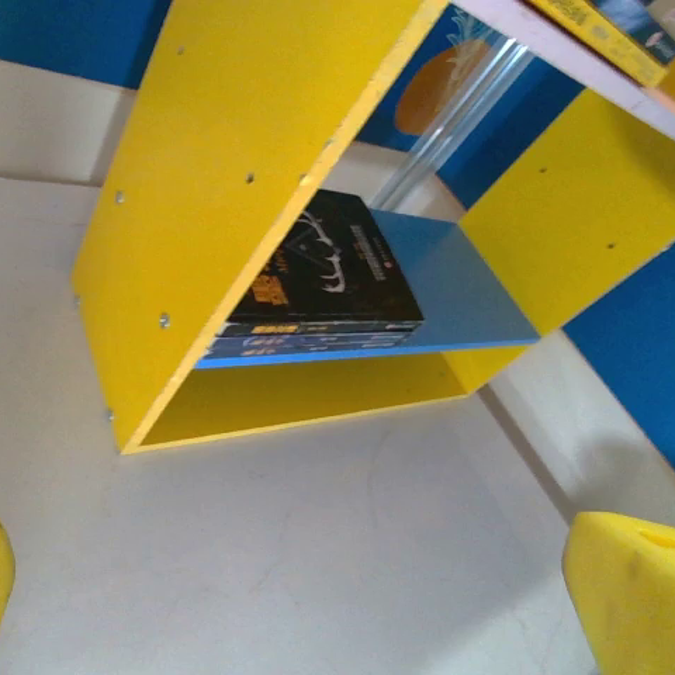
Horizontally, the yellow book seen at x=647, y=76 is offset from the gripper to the right.
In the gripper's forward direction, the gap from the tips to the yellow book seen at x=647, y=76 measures 11.7 inches.
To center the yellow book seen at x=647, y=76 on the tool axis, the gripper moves 8.6 inches to the right and 2.8 inches up.
